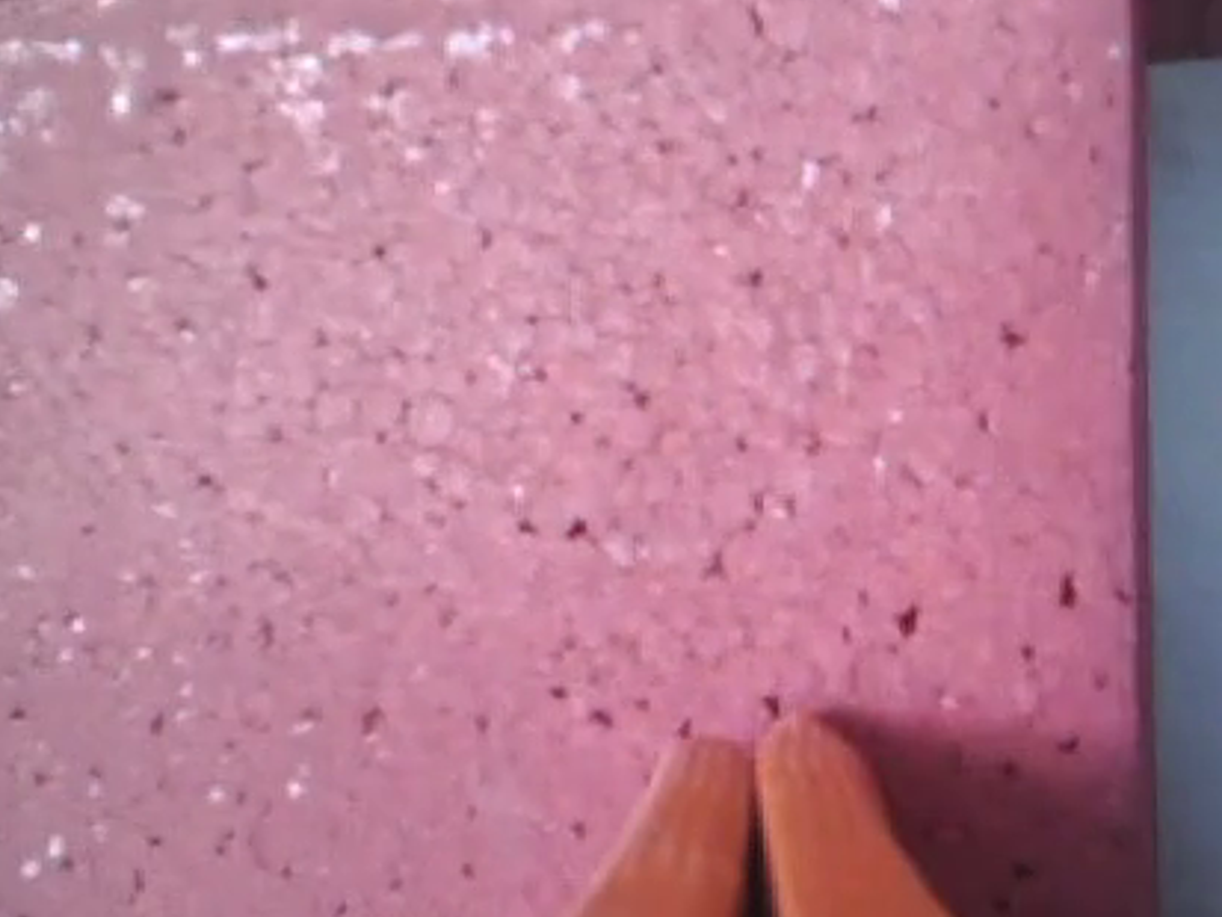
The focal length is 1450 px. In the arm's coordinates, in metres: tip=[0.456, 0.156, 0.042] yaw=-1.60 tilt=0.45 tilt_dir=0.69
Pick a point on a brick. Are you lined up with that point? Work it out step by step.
Brick: pixel (400, 388)
Going straight down, the gripper lands at: (777, 821)
Offset right in the image ≈ -0.036 m
Offset up in the image ≈ 0.037 m
Image right, in the arm's axes = (cos(yaw), sin(yaw)) = (cos(-1.60), sin(-1.60)) = (-0.029, -1.000)
Image up, in the arm's axes = (-sin(yaw), cos(yaw)) = (1.000, -0.029)
Move = offset right × image right + offset up × image up = -0.036 × (-0.029, -1.000) + 0.037 × (1.000, -0.029) = (0.038, 0.035) m
Goal = tip + move = (0.456, 0.156) + (0.038, 0.035) = (0.494, 0.191) m
Length of the move = √(0.038² + 0.035²) = 0.052 m
Lined up (within 0.02 m)? 0.052 ≥ 0.02, so no
